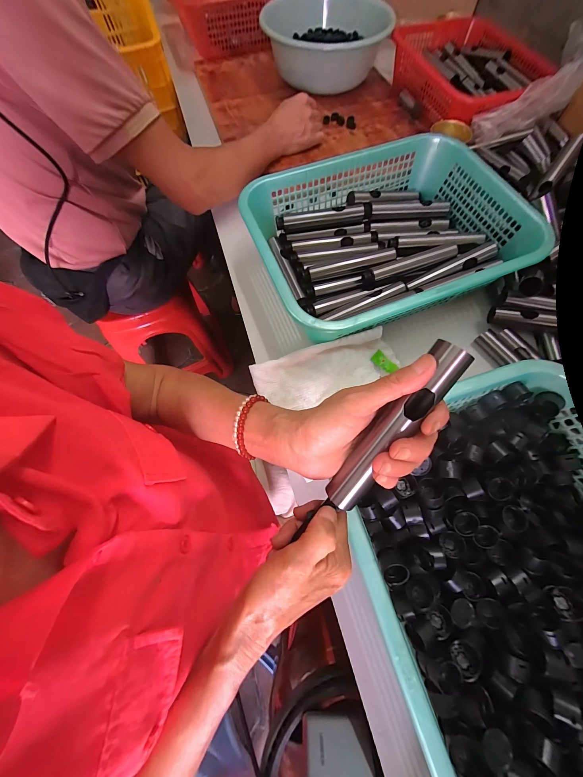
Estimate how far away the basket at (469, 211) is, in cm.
42.5
